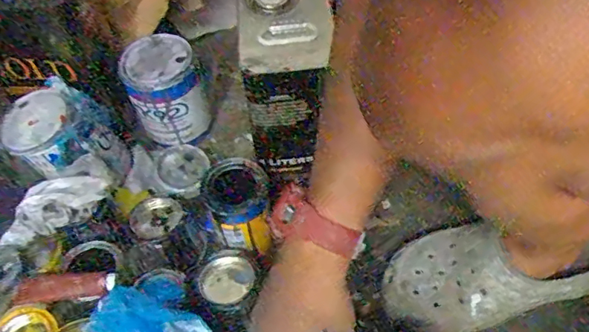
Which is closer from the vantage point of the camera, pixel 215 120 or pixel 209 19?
pixel 215 120

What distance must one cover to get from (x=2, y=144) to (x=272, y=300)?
0.356 meters

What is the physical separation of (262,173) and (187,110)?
196 millimetres

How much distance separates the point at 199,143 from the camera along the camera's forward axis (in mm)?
748

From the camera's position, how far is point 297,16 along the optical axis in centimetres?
55.1

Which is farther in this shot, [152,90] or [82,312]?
[152,90]

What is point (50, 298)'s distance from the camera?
559mm

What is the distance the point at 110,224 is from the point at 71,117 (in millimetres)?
144

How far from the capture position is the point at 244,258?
22.97 inches

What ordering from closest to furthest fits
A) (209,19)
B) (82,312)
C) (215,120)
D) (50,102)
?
(82,312)
(50,102)
(215,120)
(209,19)

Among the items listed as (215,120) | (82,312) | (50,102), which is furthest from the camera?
(215,120)

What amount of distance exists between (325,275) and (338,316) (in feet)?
0.152

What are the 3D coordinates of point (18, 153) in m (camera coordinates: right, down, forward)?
(-0.319, -0.014, 0.592)

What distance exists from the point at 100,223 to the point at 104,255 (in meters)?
0.037

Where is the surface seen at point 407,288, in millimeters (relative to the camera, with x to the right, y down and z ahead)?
(127, 138, 578)

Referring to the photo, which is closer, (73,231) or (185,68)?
(73,231)

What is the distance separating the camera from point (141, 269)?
0.573 m

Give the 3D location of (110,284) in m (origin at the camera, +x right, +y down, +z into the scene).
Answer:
(-0.202, 0.130, 0.561)

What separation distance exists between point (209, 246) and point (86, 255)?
0.138 m

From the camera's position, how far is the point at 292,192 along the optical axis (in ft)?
1.893

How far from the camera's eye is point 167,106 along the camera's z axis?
698 millimetres

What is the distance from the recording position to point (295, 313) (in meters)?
0.548

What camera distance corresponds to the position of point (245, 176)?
58.0 cm
